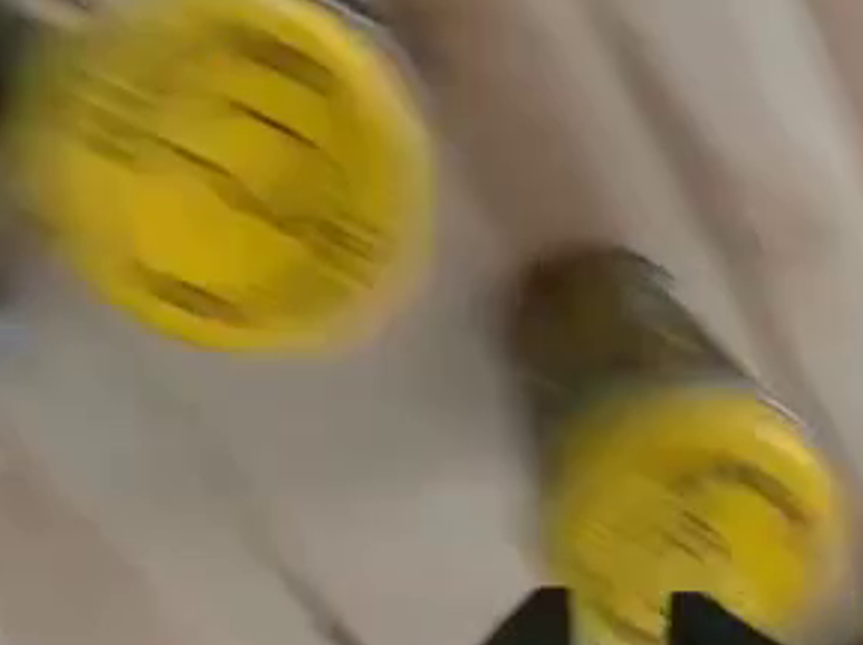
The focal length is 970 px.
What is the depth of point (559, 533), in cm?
15.4
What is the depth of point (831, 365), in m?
0.263
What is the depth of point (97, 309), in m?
0.237
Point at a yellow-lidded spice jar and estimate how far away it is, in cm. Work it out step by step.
Position in the image: (691, 491)
Edge pixels: (542, 470), (801, 427)
Span in the image = sqrt((801 - 542)**2 + (470 - 427)**2) = 263 px
True span ~ 4.1 cm
Distance from the camera = focal length * true span / span in the image = 970 * 4.1 / 263 = 15.1 cm
